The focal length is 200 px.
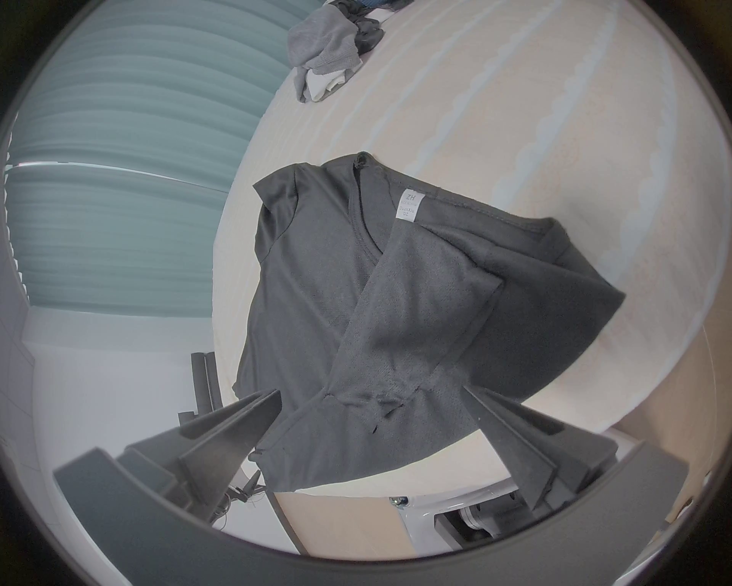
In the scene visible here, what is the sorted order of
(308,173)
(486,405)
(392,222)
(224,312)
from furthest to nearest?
1. (224,312)
2. (308,173)
3. (392,222)
4. (486,405)

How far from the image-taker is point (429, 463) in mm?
116

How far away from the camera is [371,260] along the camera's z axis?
0.167 meters

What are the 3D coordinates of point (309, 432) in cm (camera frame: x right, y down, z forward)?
(-7.1, 17.4, 21.1)

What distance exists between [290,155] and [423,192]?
33.8cm

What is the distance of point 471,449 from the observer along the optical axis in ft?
0.327

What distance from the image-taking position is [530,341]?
84 mm

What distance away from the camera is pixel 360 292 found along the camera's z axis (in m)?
0.170

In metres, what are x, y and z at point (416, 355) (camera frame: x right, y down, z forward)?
(0.034, 0.041, 0.125)

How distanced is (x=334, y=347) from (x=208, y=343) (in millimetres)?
2684

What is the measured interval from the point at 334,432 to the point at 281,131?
0.655 m

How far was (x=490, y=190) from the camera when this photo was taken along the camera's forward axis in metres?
0.108

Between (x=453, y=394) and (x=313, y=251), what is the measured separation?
0.653 ft

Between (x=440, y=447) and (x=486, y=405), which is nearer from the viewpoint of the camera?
(x=486, y=405)

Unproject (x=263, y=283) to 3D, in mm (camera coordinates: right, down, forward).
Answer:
(-174, -16, 312)

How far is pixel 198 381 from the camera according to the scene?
5.133ft

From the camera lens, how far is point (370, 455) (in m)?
0.144

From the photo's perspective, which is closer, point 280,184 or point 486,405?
point 486,405

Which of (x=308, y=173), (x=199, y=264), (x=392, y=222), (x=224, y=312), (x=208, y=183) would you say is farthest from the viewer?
(x=199, y=264)

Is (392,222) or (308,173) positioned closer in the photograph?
(392,222)

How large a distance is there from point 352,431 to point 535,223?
0.708ft

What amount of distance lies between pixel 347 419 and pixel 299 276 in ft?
0.560

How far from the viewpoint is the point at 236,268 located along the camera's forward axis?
525 mm
